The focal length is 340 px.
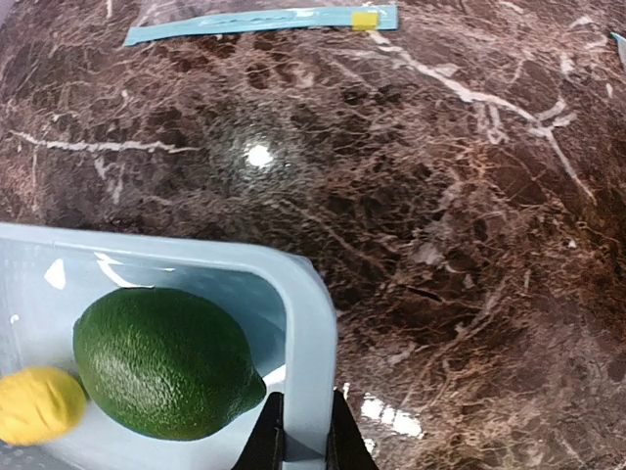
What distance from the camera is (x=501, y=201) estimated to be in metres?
0.141

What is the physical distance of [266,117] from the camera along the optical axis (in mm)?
174

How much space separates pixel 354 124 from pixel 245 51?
0.084m

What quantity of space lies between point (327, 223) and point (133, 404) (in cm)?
11.9

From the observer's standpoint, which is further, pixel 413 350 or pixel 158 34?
pixel 158 34

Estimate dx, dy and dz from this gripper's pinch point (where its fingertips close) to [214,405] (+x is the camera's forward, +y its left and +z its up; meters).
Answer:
(0.021, 0.034, -0.013)

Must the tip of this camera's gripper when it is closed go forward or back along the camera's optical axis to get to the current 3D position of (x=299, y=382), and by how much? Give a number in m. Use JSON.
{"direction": "back", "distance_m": 0.018}

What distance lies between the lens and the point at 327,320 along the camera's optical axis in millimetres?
77

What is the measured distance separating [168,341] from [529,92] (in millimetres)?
205

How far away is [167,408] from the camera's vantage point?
0.107 metres

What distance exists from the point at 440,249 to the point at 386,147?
5.5 centimetres

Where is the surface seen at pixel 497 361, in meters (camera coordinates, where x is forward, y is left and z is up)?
(0.137, -0.095, -0.061)

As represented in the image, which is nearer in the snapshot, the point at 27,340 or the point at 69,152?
the point at 27,340

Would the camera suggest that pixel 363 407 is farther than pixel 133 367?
Yes

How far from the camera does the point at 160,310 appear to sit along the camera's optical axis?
0.402 ft

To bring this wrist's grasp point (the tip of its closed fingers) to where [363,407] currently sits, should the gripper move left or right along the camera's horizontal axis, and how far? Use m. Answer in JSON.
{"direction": "right", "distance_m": 0.030}

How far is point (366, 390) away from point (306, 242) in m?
0.080

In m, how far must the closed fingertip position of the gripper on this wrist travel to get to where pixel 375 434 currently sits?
0.085

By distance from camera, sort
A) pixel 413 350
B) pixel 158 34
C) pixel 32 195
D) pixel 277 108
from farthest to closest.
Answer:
pixel 32 195 → pixel 158 34 → pixel 277 108 → pixel 413 350

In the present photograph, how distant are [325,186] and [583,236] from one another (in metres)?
0.137

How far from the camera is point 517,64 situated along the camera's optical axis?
138 mm

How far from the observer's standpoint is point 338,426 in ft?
0.238

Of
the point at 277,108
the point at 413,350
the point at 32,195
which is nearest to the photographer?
the point at 413,350

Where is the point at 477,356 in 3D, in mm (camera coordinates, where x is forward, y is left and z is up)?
(140, -84, -58)

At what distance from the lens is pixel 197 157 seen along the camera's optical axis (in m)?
0.184

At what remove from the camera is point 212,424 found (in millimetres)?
115

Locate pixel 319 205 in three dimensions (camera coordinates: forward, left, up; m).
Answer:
(0.164, -0.008, 0.015)
